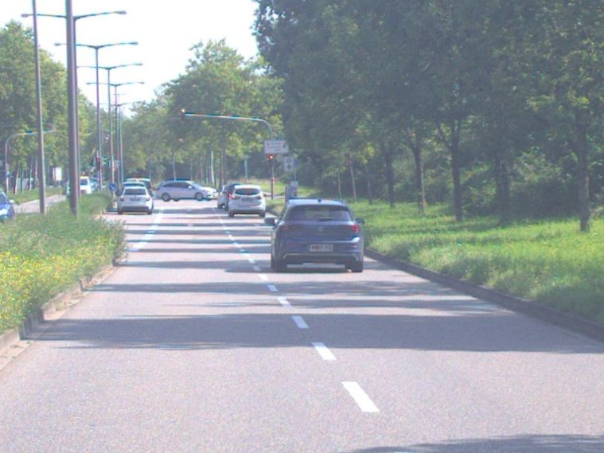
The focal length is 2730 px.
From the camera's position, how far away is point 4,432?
17.6m

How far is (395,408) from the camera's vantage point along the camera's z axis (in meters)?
19.5

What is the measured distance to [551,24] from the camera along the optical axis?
1762 inches

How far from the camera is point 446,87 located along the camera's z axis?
239 ft

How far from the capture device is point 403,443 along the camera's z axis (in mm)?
16857

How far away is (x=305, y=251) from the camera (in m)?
52.8

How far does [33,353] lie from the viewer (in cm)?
2607

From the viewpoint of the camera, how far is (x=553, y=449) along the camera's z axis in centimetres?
1661

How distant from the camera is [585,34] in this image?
162ft
